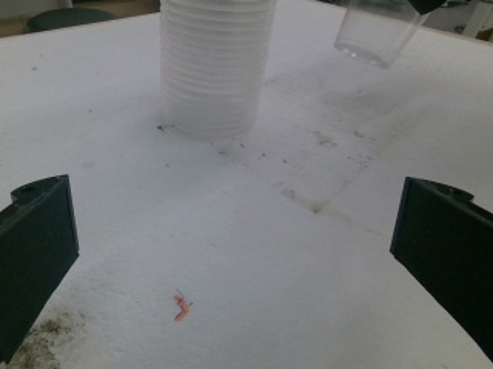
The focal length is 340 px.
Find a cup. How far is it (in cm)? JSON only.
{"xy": [381, 23], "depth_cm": 24.0}
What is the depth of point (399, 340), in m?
0.13
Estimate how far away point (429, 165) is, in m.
0.23
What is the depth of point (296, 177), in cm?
20.5
